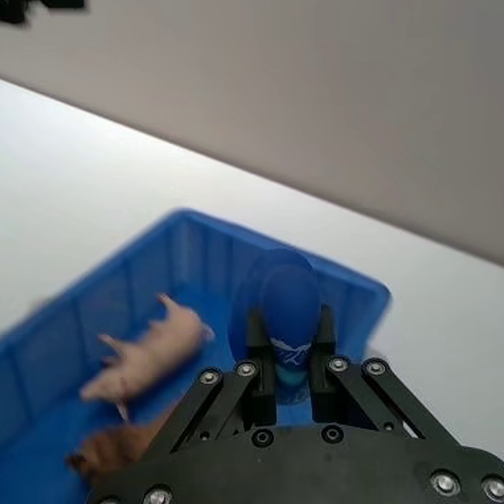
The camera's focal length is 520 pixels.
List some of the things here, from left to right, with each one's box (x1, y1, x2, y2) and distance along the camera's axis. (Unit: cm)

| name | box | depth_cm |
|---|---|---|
| brown toy animal | [66, 407, 172, 484] | 27.1 |
| brown toy animal | [81, 294, 213, 419] | 33.7 |

